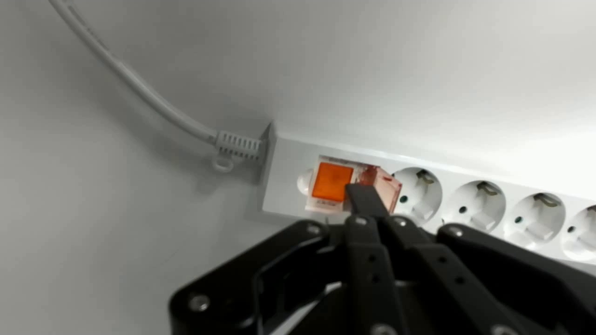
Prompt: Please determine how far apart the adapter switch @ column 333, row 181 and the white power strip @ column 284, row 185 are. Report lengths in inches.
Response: It comes to 1.1 inches.

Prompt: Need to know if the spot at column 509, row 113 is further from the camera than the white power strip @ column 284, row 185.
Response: yes

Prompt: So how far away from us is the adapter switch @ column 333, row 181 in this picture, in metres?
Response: I'd say 0.199 metres.

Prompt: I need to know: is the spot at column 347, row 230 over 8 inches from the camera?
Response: no

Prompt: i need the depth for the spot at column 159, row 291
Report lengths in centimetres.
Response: Maybe 25.0 centimetres.

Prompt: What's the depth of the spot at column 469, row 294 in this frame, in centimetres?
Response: Looks like 8.2 centimetres.

